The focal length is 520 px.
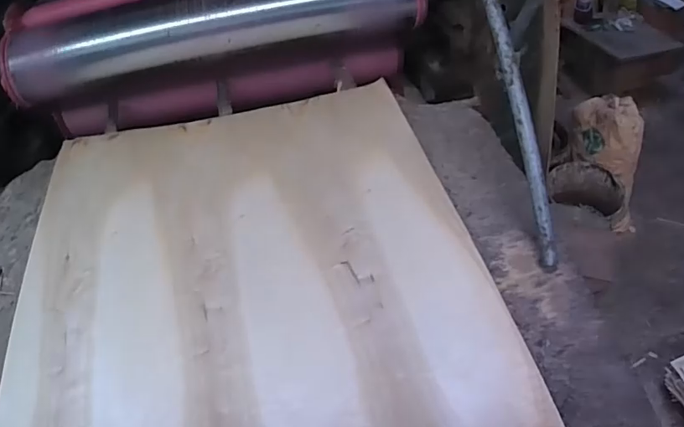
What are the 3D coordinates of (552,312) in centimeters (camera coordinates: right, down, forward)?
(36.2, 17.9, 82.5)

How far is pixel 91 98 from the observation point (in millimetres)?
1430

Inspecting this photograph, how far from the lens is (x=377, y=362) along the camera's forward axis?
763mm

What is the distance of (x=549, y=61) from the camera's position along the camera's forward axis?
1247 millimetres

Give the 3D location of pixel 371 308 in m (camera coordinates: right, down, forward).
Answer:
(0.049, 0.156, 0.834)

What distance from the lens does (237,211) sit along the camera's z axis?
1045mm

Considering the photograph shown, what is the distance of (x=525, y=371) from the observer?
2.392 ft

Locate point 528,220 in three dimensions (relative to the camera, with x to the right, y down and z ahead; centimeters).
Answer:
(37.2, 2.3, 98.2)

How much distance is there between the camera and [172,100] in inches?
53.47

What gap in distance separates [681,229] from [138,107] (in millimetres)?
2268

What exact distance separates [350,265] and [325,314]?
112 mm

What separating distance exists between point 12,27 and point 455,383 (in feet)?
4.38

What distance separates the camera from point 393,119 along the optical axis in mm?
1210

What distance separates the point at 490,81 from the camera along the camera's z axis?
1.27 meters

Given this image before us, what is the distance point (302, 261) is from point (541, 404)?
18.97 inches

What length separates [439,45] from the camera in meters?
1.57
